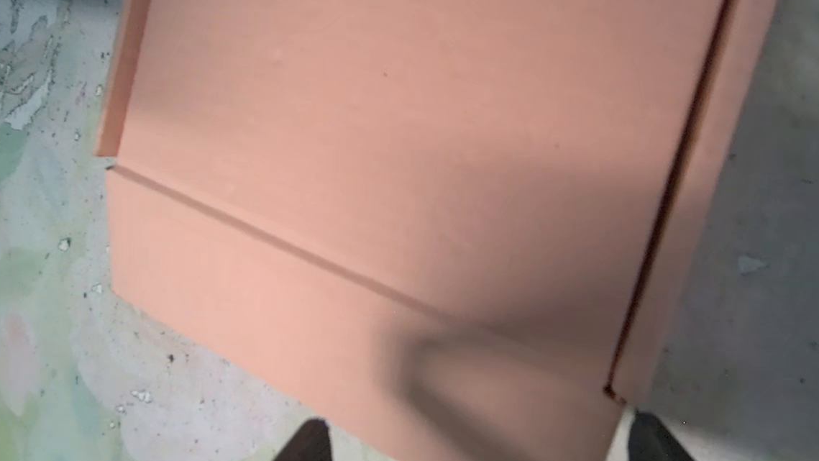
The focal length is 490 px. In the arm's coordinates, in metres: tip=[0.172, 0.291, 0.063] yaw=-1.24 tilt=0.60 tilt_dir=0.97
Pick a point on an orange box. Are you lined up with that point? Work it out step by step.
Orange box: pixel (444, 22)
Where the gripper would land, going straight down: (485, 417)
Error right in the image ≈ -0.008 m
Error up in the image ≈ 0.079 m
Image right, in the arm's axes = (cos(yaw), sin(yaw)) = (cos(-1.24), sin(-1.24)) = (0.325, -0.946)
Image up, in the arm's axes = (-sin(yaw), cos(yaw)) = (0.946, 0.325)
Move = error right * image right + error up * image up = -0.008 * (0.325, -0.946) + 0.079 * (0.946, 0.325) = (0.072, 0.033) m
Goal = tip + move = (0.172, 0.291) + (0.072, 0.033) = (0.244, 0.324) m
Distance to move = sqrt(0.072^2 + 0.033^2) = 0.079 m
Lined up (within 0.02 m)? 0.079 >= 0.02, so no
